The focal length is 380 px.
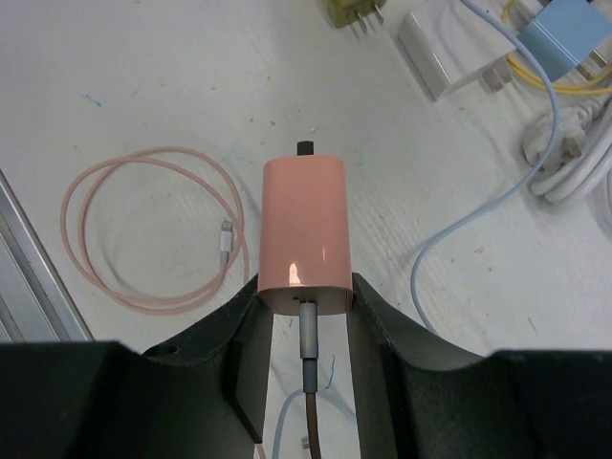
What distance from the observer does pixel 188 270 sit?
26.5 cm

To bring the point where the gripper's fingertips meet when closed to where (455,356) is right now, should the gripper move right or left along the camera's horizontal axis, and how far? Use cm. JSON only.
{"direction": "right", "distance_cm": 1.6}

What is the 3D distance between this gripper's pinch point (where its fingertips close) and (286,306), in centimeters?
1.9

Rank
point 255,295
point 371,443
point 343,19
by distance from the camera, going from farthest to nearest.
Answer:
point 343,19 → point 255,295 → point 371,443

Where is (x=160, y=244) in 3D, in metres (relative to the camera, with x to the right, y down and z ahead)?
(-0.109, 0.006, 0.266)

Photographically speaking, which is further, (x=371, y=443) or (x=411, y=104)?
(x=411, y=104)

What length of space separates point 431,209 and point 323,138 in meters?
0.091

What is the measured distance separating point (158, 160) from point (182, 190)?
2.8cm

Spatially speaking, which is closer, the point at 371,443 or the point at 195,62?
the point at 371,443

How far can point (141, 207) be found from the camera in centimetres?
26.7

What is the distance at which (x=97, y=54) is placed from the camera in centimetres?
27.0

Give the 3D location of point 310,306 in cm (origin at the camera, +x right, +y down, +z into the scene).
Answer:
(-0.1, 2.4, 12.8)

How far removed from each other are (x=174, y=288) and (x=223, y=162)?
0.314 ft

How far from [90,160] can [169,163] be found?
0.058 meters

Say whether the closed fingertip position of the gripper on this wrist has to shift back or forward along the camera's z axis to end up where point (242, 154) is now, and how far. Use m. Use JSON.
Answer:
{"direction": "forward", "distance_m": 0.117}

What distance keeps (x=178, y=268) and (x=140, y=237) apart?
0.115 ft

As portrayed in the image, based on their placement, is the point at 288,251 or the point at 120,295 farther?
the point at 120,295

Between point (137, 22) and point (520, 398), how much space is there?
12.87 inches

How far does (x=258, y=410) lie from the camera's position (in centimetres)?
11.1

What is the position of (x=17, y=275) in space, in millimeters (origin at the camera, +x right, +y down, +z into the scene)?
(-209, 29, 262)

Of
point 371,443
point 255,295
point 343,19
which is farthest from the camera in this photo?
point 343,19

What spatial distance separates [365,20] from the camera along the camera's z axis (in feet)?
0.880

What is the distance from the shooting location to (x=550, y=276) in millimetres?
262

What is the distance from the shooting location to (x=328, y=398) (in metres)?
0.261

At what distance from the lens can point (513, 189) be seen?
255 millimetres

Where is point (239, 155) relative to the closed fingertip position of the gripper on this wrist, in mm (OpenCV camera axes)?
(-51, -75, 117)

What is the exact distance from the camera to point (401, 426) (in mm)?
62
